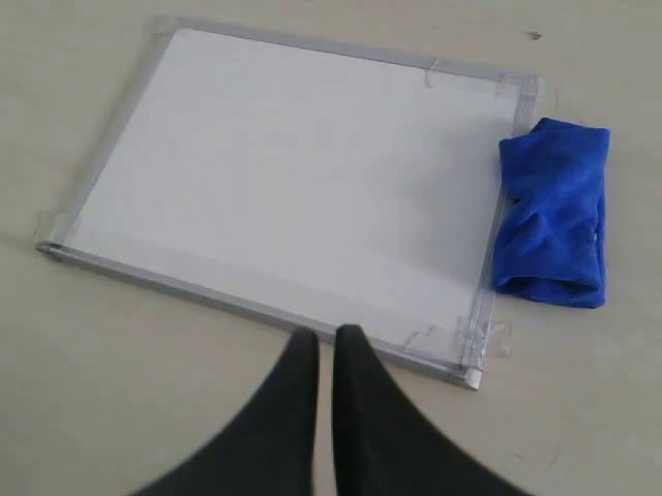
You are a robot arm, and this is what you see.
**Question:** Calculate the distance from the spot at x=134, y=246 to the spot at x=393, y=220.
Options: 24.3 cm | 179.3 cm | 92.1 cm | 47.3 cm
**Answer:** 24.3 cm

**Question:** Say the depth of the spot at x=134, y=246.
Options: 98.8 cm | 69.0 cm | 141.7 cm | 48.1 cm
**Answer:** 48.1 cm

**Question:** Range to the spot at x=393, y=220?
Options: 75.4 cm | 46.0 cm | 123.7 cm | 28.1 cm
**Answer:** 46.0 cm

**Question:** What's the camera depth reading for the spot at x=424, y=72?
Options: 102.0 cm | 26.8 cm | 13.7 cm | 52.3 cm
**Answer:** 52.3 cm

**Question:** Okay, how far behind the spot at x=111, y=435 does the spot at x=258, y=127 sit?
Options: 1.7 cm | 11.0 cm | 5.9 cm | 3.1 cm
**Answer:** 11.0 cm

